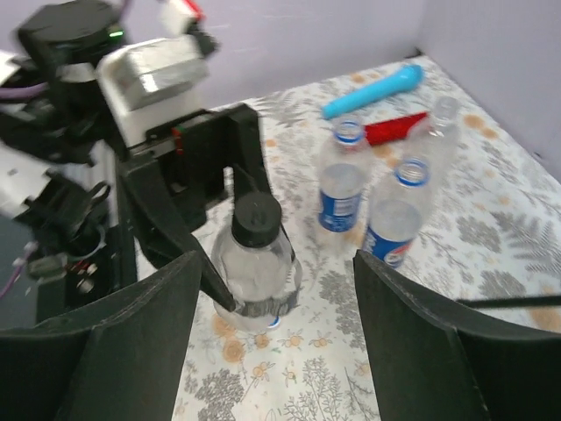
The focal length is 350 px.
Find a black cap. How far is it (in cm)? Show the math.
Location: (258, 212)
Endpoints: (254, 247), (260, 192)
Size in pixels = √((260 − 254)² + (247 − 192)²) = 55 px
Physical size ≈ 3.3 cm
Depth = focal length × physical size / size in pixels = 350 × 3.3 / 55 = 21.0 cm
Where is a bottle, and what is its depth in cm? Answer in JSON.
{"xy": [256, 262], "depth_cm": 21.5}
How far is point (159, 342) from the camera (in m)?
0.10
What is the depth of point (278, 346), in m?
0.45
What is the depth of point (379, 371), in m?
0.11
